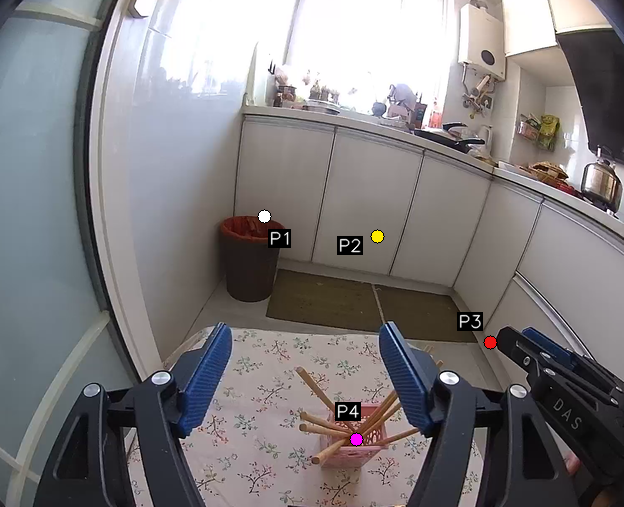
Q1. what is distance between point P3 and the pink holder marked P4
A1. About 93.0 cm.

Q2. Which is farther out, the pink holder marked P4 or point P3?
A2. Point P3.

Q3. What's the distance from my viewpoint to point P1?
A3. About 117.3 cm.

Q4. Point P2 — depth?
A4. About 119.3 cm.

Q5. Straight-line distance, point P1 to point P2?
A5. About 53.6 cm.

